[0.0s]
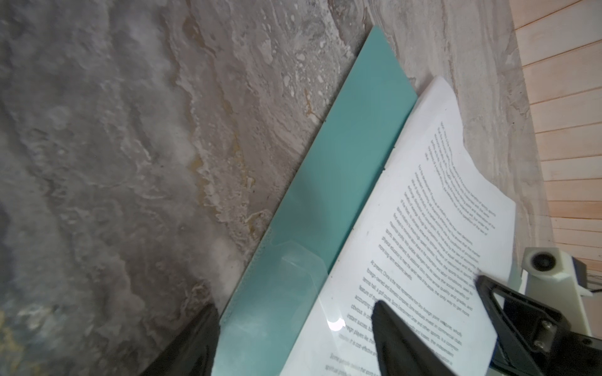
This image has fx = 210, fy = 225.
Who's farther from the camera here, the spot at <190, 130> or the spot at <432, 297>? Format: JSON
{"result": "spot at <432, 297>"}
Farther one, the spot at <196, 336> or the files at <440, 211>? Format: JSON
{"result": "files at <440, 211>"}
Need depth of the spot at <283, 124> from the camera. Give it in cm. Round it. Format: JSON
{"result_cm": 11}
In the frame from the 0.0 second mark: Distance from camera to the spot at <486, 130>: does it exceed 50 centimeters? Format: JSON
{"result": false}
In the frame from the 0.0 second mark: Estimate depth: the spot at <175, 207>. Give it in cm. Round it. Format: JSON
{"result_cm": 9}
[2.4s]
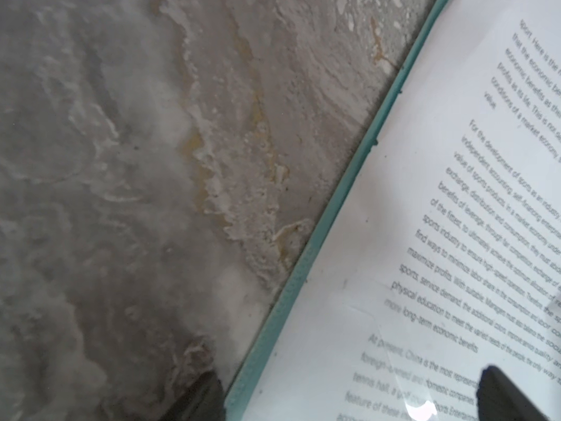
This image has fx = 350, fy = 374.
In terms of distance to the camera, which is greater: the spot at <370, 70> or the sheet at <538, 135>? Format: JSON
{"result": "sheet at <538, 135>"}
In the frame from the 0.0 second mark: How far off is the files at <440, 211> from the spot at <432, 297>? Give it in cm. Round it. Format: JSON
{"result_cm": 7}
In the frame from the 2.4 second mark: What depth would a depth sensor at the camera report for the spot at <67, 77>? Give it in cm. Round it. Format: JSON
{"result_cm": 9}
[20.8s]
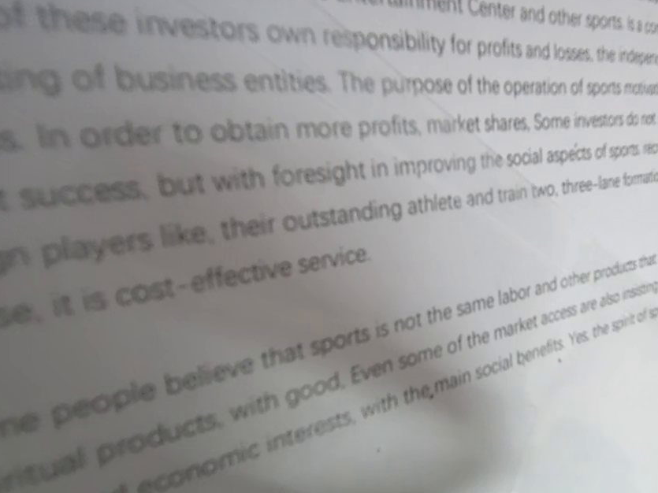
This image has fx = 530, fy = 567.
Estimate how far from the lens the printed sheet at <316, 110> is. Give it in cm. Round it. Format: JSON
{"result_cm": 9}
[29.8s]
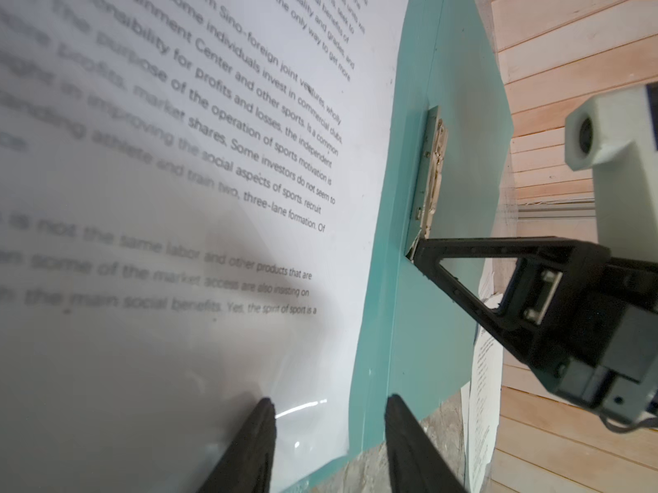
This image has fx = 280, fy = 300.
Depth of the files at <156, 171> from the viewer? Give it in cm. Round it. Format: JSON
{"result_cm": 7}
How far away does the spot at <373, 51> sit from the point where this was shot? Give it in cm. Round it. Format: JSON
{"result_cm": 14}
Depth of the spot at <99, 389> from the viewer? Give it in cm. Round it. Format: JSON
{"result_cm": 6}
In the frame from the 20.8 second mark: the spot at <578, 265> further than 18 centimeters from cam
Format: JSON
{"result": false}
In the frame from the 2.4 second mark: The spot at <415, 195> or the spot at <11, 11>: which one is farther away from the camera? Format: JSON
{"result": "spot at <415, 195>"}
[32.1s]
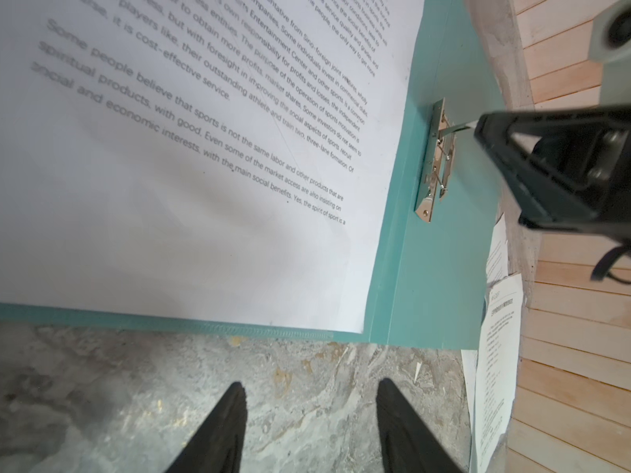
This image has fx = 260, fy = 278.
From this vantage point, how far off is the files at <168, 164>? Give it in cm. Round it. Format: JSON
{"result_cm": 10}
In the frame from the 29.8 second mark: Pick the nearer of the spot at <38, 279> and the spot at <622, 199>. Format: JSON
{"result": "spot at <38, 279>"}
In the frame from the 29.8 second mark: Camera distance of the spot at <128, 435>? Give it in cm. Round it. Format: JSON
{"result_cm": 6}
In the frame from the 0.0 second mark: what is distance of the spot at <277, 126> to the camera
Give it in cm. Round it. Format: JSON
{"result_cm": 11}
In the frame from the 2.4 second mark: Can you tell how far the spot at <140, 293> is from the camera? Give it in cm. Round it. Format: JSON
{"result_cm": 10}
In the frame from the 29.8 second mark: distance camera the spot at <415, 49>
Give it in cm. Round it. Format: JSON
{"result_cm": 17}
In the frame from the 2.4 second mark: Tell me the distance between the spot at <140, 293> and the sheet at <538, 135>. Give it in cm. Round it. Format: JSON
{"result_cm": 16}
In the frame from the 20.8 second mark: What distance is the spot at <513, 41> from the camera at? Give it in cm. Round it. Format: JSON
{"result_cm": 9}
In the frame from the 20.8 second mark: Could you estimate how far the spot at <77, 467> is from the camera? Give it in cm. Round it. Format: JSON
{"result_cm": 8}
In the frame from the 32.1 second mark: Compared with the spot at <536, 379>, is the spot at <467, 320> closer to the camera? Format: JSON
{"result": true}
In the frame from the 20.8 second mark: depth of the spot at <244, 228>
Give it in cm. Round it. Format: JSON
{"result_cm": 8}
